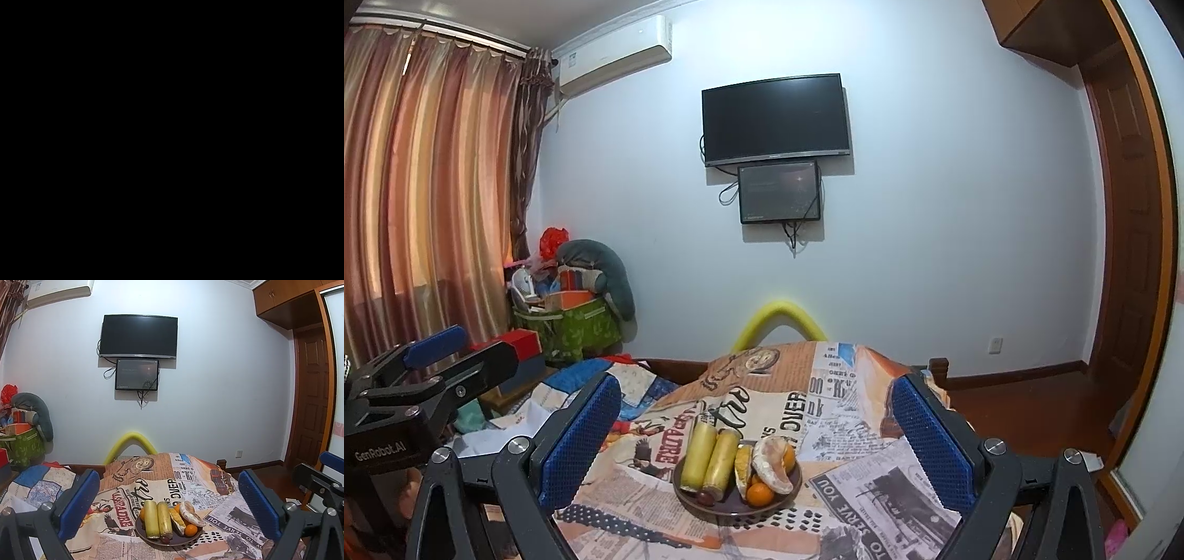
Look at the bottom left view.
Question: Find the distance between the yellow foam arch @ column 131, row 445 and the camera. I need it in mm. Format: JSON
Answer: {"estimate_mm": 1644}

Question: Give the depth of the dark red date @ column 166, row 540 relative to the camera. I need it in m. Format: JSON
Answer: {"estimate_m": 0.347}

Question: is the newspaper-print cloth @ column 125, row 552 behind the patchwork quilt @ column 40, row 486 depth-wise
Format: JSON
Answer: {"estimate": false}

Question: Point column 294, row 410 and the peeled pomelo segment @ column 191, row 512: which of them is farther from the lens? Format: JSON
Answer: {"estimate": "point column 294, row 410"}

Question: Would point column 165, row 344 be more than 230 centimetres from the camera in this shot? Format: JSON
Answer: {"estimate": false}

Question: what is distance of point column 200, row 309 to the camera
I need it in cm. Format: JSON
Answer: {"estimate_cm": 155.4}

